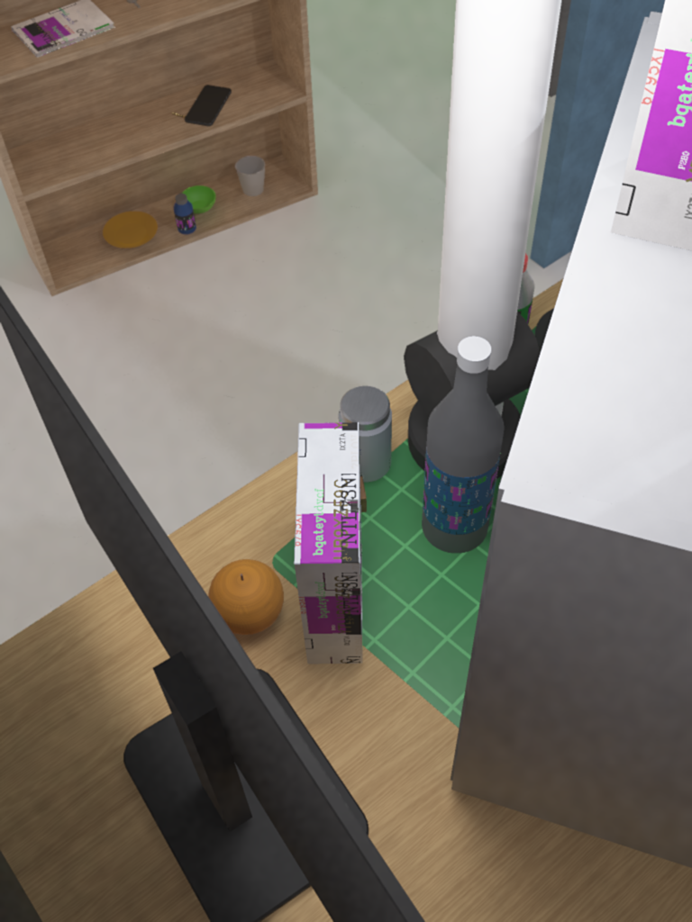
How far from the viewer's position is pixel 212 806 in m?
0.99

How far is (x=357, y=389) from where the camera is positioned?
45.50 inches

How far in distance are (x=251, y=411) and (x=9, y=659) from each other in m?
1.33

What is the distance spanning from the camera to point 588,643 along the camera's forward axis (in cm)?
68.9

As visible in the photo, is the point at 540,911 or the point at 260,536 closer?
the point at 540,911

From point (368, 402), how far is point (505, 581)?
1.669 ft

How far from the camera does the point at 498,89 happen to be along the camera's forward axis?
817mm

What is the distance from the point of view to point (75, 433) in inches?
28.07

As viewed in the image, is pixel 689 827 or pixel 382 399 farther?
pixel 382 399

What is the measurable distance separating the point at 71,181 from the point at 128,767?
1734 millimetres

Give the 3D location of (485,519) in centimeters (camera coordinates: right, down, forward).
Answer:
(15.2, 6.3, 112.7)

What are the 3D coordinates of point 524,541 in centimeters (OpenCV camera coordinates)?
(10.7, 4.8, 61.8)

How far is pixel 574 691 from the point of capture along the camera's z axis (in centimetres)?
75.3

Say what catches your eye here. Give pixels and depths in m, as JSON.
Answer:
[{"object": "monitor", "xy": [214, 713], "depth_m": 0.774}, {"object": "bottle", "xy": [462, 456], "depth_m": 1.011}]

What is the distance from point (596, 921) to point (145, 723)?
1.550ft

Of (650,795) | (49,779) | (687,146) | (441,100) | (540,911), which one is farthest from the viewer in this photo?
(441,100)

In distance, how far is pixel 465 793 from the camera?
1.00 meters

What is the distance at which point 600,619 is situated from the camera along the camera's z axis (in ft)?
2.17
